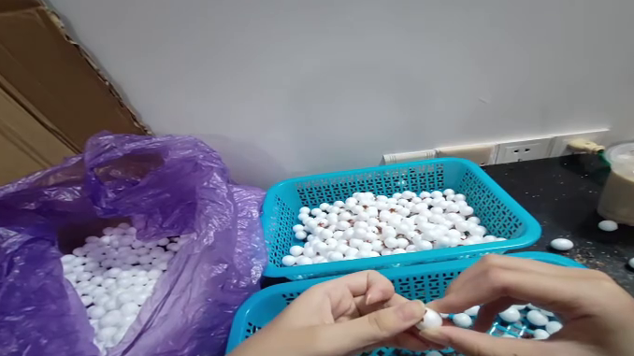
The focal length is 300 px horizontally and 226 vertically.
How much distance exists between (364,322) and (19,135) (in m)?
0.52

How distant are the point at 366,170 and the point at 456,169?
0.408 ft

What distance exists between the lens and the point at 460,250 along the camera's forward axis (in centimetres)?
28.4

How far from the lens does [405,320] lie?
0.15 metres

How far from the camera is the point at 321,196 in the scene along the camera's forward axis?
438 millimetres

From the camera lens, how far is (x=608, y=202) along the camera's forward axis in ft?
1.01

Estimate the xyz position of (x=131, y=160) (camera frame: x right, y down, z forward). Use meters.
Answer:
(-0.245, -0.030, 0.431)

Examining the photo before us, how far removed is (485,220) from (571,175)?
0.690ft

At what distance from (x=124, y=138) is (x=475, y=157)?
48.3 cm

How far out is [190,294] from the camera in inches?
8.39

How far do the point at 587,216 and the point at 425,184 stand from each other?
0.20 meters

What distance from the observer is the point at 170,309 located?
0.683 ft

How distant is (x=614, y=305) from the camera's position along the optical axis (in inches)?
4.26

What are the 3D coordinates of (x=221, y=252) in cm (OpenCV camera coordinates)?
(-7.2, 7.6, 23.0)

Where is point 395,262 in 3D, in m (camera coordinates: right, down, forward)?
(0.081, 0.114, 0.291)

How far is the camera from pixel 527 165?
46.3 cm

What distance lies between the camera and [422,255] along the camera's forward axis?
0.29 m
